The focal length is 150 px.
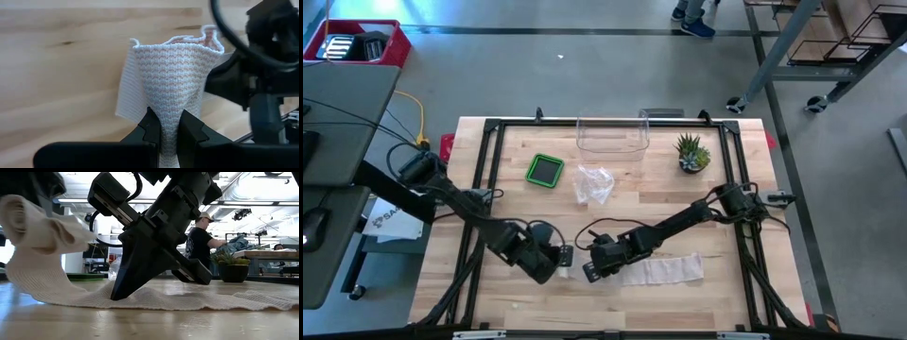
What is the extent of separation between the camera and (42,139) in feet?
0.523

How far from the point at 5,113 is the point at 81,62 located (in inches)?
3.23

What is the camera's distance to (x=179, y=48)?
0.271 feet

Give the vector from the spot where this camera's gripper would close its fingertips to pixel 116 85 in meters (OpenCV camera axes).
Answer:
(-0.051, -0.018, 0.071)

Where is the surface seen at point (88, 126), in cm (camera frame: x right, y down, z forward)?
(-7.4, 4.8, 17.8)

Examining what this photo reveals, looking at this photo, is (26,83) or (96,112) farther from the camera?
(96,112)

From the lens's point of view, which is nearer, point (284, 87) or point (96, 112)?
point (284, 87)

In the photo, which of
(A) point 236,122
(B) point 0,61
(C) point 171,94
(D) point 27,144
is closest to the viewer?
(C) point 171,94

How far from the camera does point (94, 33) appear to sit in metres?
0.154

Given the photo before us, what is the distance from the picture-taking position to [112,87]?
0.586 ft

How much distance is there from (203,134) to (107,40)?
0.138m

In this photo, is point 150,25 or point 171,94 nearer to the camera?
point 171,94

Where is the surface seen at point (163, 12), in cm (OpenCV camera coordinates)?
(1.6, -8.8, 18.1)

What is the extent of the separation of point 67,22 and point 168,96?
12.4 centimetres

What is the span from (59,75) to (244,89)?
0.197 meters

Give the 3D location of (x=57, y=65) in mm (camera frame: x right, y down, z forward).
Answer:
(-91, -20, 148)

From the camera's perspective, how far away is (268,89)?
147 mm

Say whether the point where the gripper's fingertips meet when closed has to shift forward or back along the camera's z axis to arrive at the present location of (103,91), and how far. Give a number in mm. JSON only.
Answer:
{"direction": "forward", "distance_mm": 65}

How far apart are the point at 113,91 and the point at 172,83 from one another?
111 mm

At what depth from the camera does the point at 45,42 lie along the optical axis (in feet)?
0.453

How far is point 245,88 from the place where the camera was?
16.7 cm

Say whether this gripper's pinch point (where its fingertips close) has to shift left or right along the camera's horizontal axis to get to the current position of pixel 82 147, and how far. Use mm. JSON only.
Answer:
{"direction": "left", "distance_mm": 26}

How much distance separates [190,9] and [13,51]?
0.642ft

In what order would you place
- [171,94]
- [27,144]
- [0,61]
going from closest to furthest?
[171,94], [0,61], [27,144]

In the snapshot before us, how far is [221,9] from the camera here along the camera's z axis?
0.219 meters

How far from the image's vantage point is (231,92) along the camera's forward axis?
0.188m

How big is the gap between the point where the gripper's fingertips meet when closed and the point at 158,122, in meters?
0.034
